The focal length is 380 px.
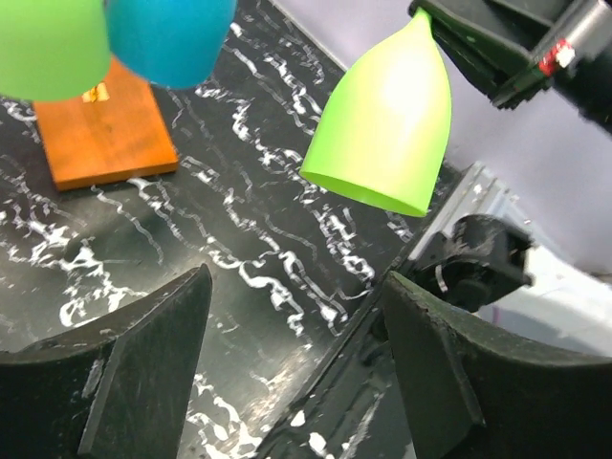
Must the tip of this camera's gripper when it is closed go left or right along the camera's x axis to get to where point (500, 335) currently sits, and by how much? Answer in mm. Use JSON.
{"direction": "right", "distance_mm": 47}

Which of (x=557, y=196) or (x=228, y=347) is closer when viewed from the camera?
(x=228, y=347)

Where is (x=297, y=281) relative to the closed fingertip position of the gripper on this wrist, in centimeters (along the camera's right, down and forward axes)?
(0.1, 3.8, 27.9)

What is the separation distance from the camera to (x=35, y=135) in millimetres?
385

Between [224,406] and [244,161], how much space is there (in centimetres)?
27.9

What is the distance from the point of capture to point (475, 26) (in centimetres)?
21.9

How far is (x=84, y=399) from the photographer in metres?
0.065

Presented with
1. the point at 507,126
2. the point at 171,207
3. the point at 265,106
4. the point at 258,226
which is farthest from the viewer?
the point at 507,126

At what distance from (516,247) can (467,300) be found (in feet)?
0.243

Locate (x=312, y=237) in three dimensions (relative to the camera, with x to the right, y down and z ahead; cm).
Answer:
(1.6, 0.7, 46.0)

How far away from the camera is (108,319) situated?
93 mm

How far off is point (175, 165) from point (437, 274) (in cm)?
31.4

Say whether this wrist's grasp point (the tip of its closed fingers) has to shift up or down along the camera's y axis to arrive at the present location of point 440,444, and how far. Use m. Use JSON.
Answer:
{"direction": "down", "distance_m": 0.032}

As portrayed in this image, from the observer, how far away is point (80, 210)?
0.371 metres

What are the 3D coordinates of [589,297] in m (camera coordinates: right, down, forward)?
(0.284, 0.064, 0.361)

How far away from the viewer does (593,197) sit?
0.561 m

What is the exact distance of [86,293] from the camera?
0.342 metres

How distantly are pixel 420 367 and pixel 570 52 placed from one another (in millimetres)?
200

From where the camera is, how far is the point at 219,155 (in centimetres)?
45.9

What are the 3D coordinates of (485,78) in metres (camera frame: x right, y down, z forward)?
(0.122, -0.100, 0.243)

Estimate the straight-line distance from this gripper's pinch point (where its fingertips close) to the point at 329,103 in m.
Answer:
0.129

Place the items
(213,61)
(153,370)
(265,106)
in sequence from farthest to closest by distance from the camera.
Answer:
(265,106) → (213,61) → (153,370)

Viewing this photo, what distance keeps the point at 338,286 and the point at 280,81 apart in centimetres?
31.5

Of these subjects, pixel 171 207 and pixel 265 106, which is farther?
pixel 265 106

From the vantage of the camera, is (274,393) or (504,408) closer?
(504,408)

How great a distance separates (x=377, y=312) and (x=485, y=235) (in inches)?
5.94

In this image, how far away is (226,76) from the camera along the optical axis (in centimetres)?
51.7
